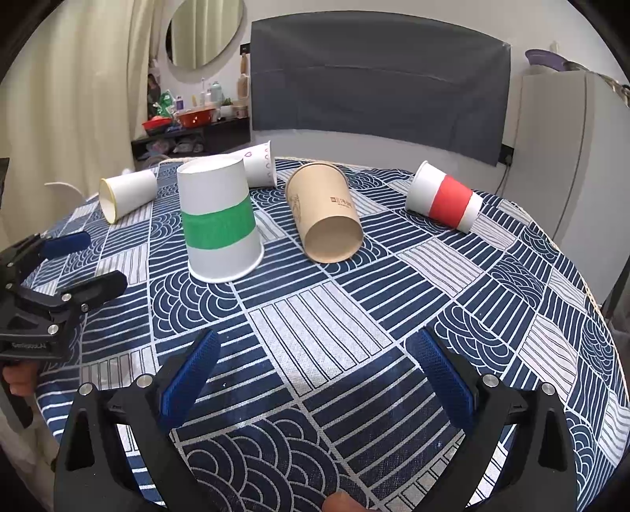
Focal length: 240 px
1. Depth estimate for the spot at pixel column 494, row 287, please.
Somewhere near 0.190 meters.
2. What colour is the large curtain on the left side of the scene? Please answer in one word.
Cream
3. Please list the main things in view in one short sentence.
The view shows several paper cups on a table with a patterned cloth, black gripper jaws, a curtain, a mirror, a dark covered panel and a pale cabinet.
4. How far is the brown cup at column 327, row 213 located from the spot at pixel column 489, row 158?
Looks like 1.019 meters.
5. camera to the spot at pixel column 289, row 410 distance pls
Around 0.111 meters.
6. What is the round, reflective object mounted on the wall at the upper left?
A mirror
